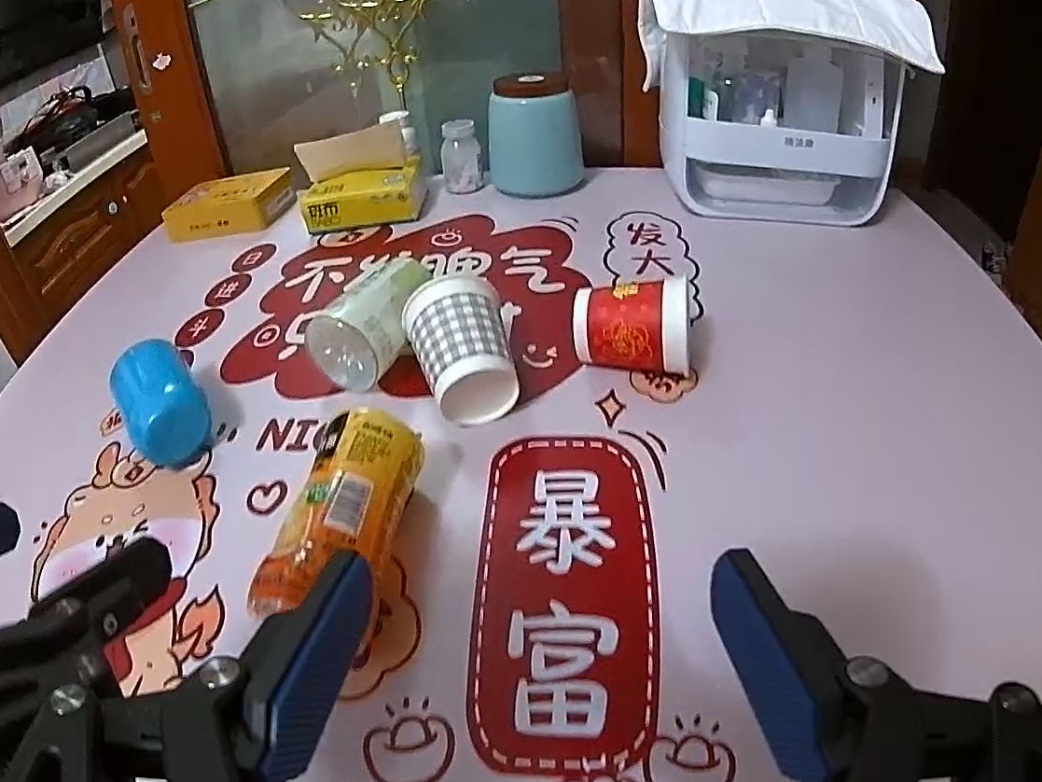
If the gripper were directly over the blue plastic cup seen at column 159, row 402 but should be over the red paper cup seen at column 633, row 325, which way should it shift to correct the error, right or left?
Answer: right
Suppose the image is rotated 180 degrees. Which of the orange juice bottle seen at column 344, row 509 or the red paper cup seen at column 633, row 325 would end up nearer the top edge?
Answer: the orange juice bottle
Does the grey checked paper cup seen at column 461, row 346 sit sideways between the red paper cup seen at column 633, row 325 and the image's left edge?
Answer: yes
